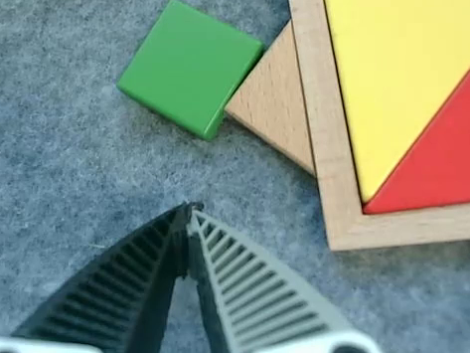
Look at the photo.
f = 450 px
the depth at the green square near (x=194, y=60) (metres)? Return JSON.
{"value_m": 0.145}
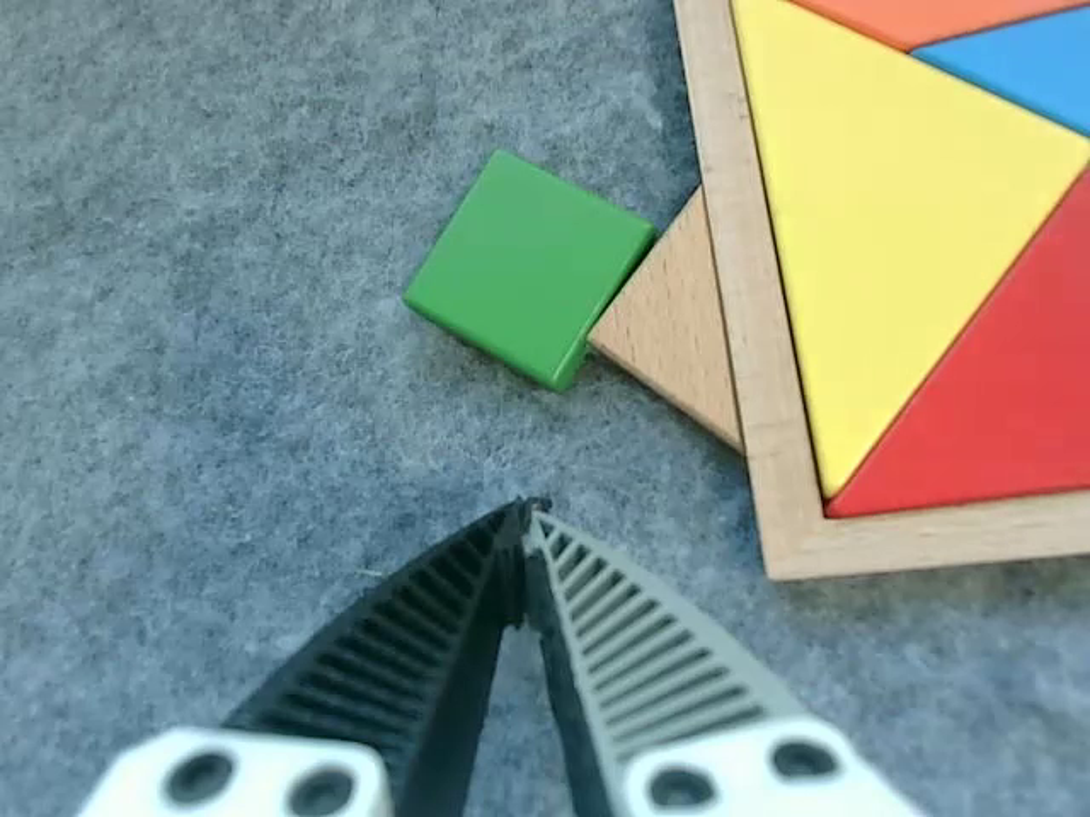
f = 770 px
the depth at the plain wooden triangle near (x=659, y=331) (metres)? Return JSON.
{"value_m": 0.138}
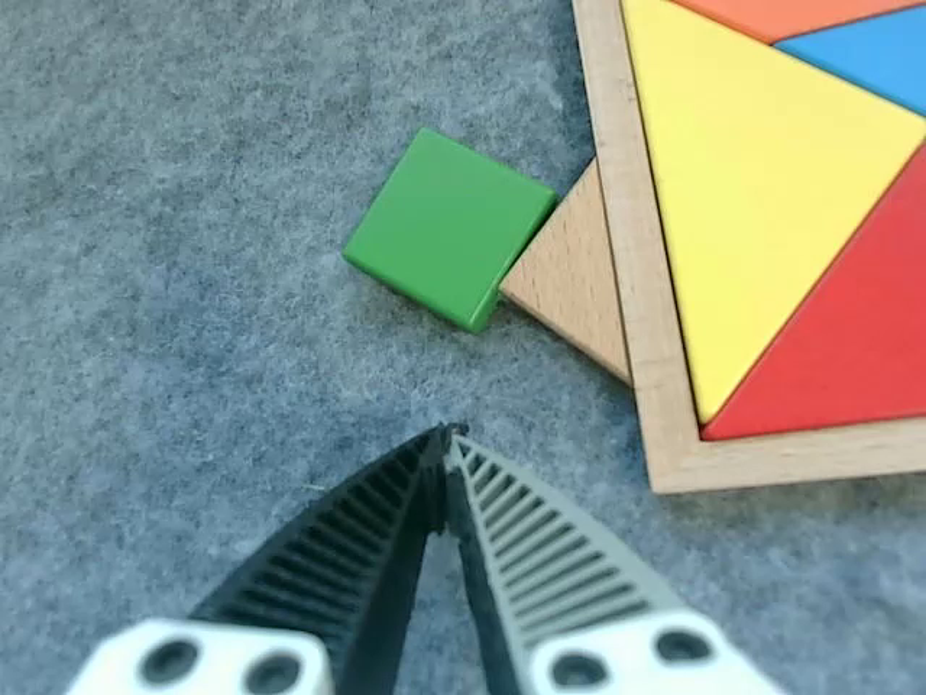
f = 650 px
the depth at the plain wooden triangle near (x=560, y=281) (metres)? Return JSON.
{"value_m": 0.138}
